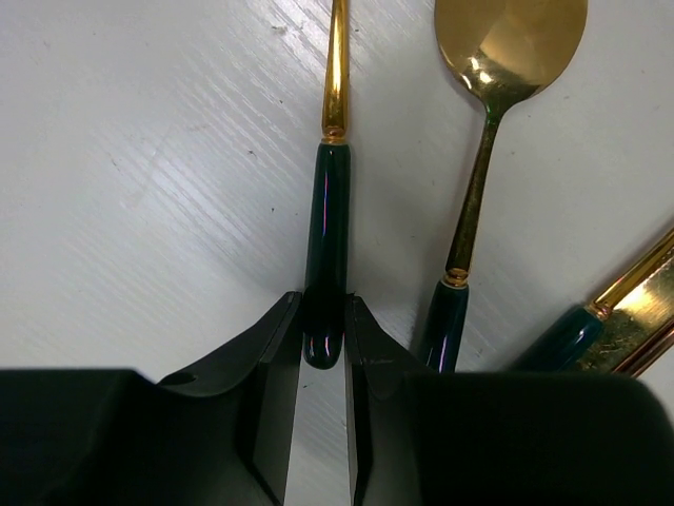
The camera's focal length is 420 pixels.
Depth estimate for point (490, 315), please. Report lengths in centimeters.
Around 14.7 centimeters.
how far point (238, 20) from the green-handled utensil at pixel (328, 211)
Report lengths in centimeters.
Around 6.2 centimeters.
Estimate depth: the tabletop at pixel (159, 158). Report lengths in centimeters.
Around 13.7 centimeters.
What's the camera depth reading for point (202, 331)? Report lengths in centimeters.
Around 15.8 centimeters.
